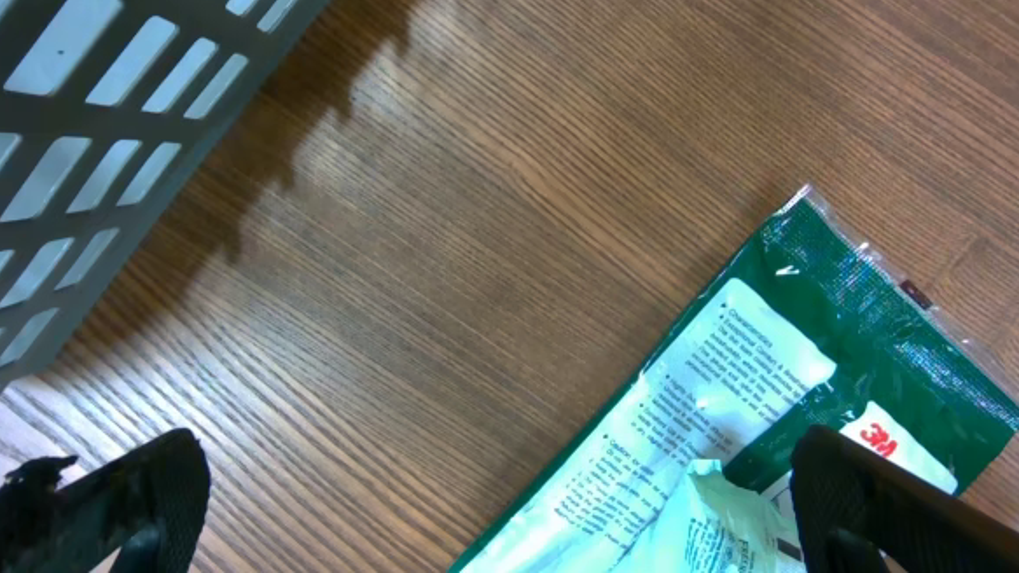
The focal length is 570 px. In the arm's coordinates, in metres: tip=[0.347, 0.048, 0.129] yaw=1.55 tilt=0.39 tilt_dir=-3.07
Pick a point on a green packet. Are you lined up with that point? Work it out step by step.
Green packet: pixel (810, 343)
Spot straight below the gripper: (515, 319)
Offset right in the picture ~ 0.116 m
Offset up in the picture ~ -0.006 m
Picture right, in the arm's axes = (cos(yaw), sin(yaw)) = (cos(1.55), sin(1.55)) = (0.021, 1.000)
Picture up, in the arm's axes = (-sin(yaw), cos(yaw)) = (-1.000, 0.021)
Move = offset right * picture right + offset up * picture up = 0.116 * (0.021, 1.000) + (-0.006) * (-1.000, 0.021) = (0.008, 0.116) m
Goal = tip + move = (0.347, 0.048) + (0.008, 0.116) = (0.355, 0.164) m
Distance to move = sqrt(0.008**2 + 0.116**2) = 0.116 m
Lined up (within 0.02 m)? 0.116 >= 0.02, so no
